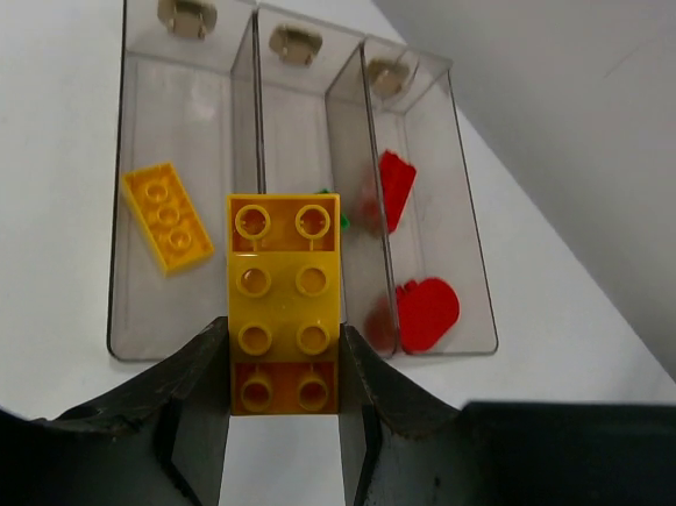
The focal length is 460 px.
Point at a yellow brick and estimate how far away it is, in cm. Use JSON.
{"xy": [166, 216], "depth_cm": 27.2}
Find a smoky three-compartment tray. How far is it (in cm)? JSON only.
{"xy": [176, 105], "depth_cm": 31.7}
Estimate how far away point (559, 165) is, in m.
0.45
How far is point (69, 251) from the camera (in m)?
0.27
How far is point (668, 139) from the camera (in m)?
0.38
